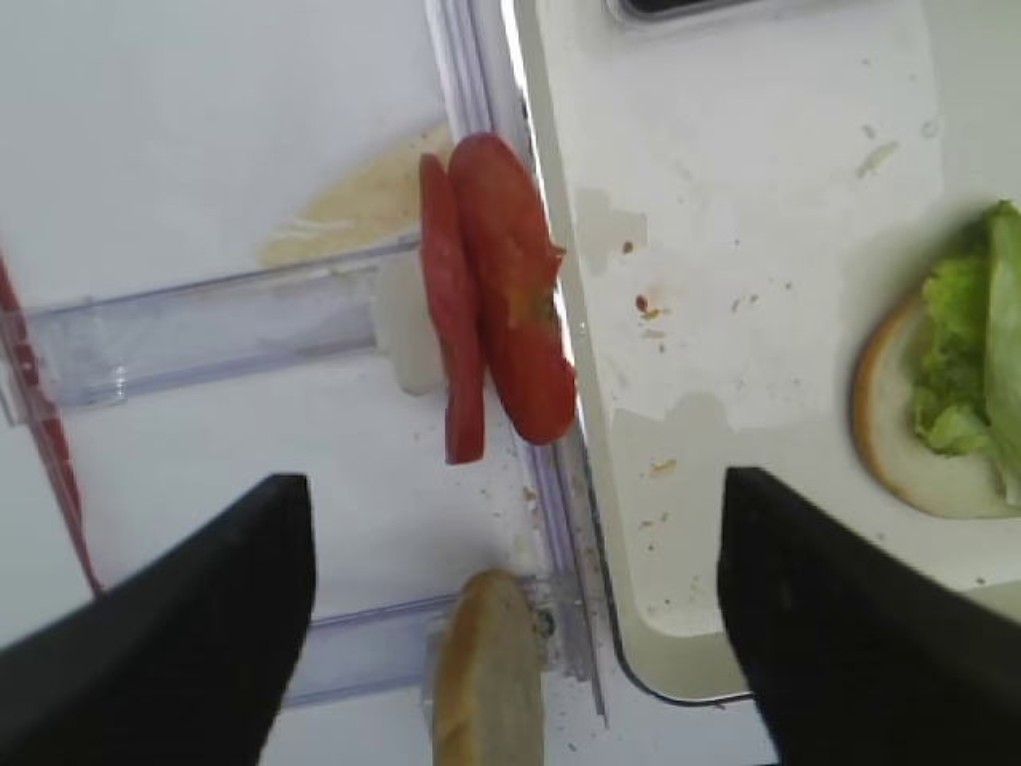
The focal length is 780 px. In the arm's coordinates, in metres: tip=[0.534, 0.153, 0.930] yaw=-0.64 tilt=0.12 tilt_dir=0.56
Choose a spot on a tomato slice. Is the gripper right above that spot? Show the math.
Tomato slice: at (452, 294)
Spot straight below the gripper: (495, 348)
Error right in the picture: about -0.013 m
Error up in the picture: about 0.017 m
Picture right, in the arm's axes = (cos(yaw), sin(yaw)) = (cos(-0.64), sin(-0.64)) = (0.802, -0.597)
Picture up, in the arm's axes = (-sin(yaw), cos(yaw)) = (0.597, 0.802)
Move = error right * picture right + error up * picture up = -0.013 * (0.802, -0.597) + 0.017 * (0.597, 0.802) = (0.000, 0.021) m
New position = tip + move = (0.534, 0.153) + (0.000, 0.021) = (0.534, 0.174) m
Length of the move = sqrt(0.000^2 + 0.021^2) = 0.021 m
Lined up (within 0.02 m)? 0.021 >= 0.02, so no
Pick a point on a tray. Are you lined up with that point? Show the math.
Tray: at (756, 171)
Spot straight below the gripper: (495, 348)
Error right in the picture: about 0.086 m
Error up in the picture: about 0.048 m
Picture right, in the arm's axes = (cos(yaw), sin(yaw)) = (cos(-0.64), sin(-0.64)) = (0.802, -0.597)
Picture up, in the arm's axes = (-sin(yaw), cos(yaw)) = (0.597, 0.802)
Move = error right * picture right + error up * picture up = 0.086 * (0.802, -0.597) + 0.048 * (0.597, 0.802) = (0.098, -0.013) m
New position = tip + move = (0.534, 0.153) + (0.098, -0.013) = (0.632, 0.140) m
Length of the move = sqrt(0.098^2 + (-0.013)^2) = 0.099 m
Lined up (within 0.02 m)? 0.099 >= 0.02, so no
